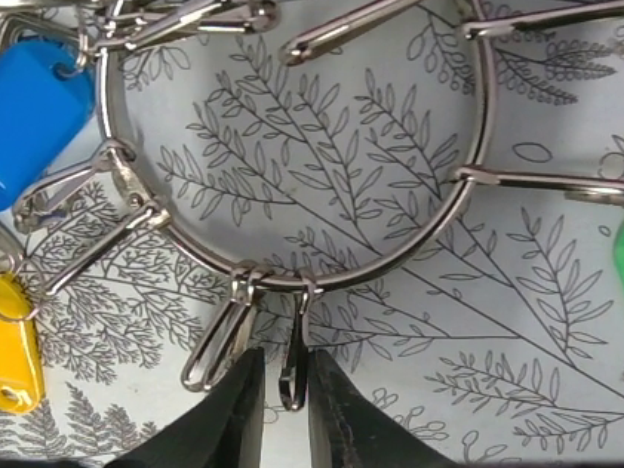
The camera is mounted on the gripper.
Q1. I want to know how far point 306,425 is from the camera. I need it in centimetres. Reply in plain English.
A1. Somewhere near 15.7 centimetres.

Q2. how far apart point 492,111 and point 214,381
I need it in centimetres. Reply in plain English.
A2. My estimate is 9.5 centimetres.

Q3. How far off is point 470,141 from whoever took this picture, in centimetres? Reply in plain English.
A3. About 12.3 centimetres.

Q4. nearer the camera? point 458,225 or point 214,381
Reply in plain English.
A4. Point 458,225 is nearer.

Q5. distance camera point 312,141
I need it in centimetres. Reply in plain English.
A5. I'd estimate 13.0 centimetres.

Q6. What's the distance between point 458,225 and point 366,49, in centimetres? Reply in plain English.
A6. roughly 4.3 centimetres

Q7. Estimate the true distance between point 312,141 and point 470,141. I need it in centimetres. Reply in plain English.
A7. That's roughly 3.3 centimetres.

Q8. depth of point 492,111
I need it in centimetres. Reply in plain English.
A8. It's roughly 11.8 centimetres from the lens.

